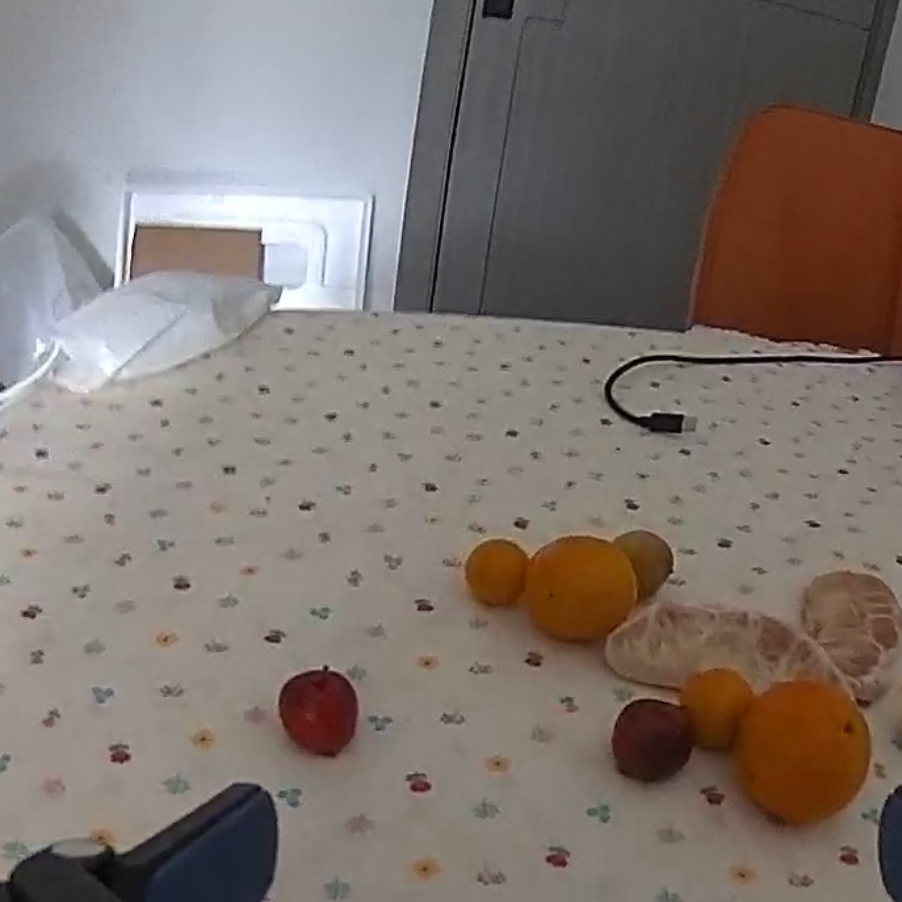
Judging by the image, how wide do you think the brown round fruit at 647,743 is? Probably around 2.5 centimetres.
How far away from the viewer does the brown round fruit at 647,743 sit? Close to 29.2 centimetres.
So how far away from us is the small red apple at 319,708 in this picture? Close to 27.7 centimetres.
